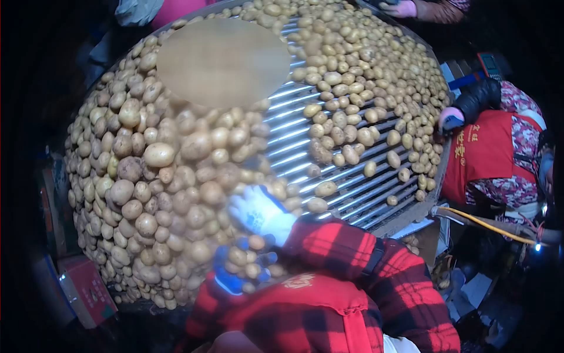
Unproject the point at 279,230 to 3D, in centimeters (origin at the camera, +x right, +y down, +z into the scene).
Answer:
(-2.4, 9.4, 33.3)

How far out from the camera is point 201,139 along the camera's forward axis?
0.984 feet

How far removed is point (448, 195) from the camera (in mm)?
562

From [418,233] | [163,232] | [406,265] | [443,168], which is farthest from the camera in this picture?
[418,233]

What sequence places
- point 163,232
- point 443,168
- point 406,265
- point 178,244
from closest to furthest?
1. point 406,265
2. point 163,232
3. point 178,244
4. point 443,168

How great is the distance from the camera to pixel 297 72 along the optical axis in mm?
446

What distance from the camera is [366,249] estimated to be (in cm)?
27.4

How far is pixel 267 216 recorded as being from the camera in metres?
0.33

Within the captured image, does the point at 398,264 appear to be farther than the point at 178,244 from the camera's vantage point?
No

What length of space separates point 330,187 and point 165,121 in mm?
429

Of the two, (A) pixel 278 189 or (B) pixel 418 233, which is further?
(B) pixel 418 233

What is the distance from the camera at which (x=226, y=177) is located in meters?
0.35

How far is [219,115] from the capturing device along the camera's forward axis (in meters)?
0.36

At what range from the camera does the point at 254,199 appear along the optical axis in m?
0.34

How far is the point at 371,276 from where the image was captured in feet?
0.87

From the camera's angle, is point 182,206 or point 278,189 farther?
point 278,189

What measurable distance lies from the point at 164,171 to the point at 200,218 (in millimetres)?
117

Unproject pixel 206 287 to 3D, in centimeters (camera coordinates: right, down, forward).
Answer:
(-17.5, 21.7, 29.2)

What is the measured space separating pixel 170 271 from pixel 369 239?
43.5 centimetres

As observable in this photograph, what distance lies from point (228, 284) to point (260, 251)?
98mm

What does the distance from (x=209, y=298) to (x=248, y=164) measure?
1.029ft

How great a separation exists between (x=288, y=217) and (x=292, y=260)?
178 millimetres

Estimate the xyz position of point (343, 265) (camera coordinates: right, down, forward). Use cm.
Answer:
(8.7, 14.6, 27.7)
